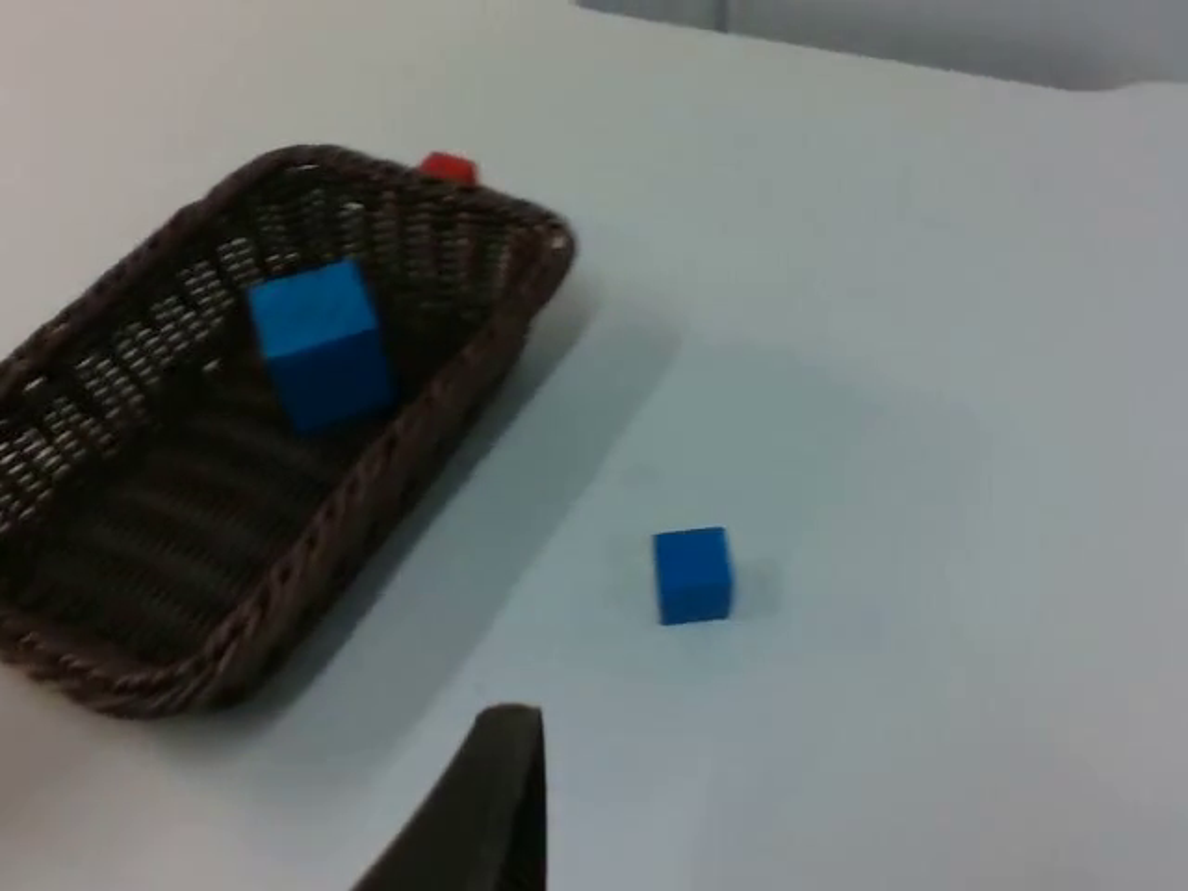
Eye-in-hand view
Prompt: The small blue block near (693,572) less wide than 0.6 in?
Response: nope

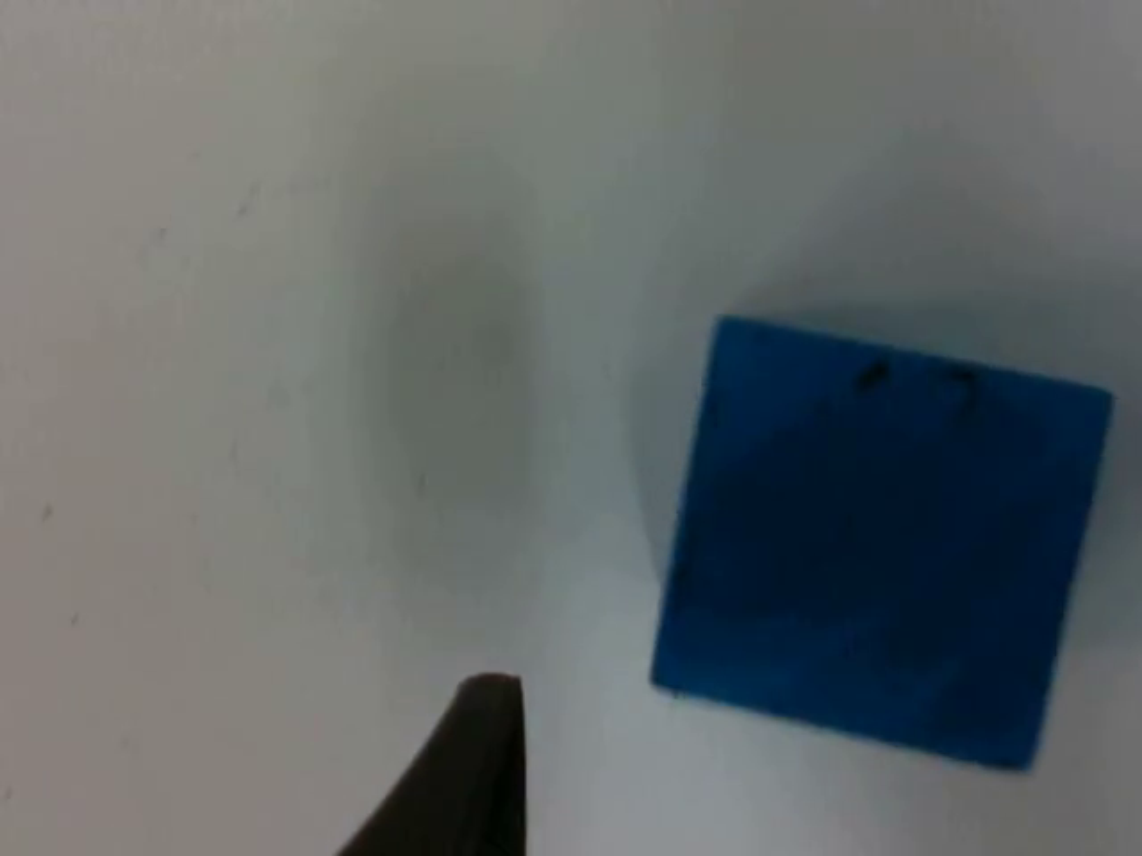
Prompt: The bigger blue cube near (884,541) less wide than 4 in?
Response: yep

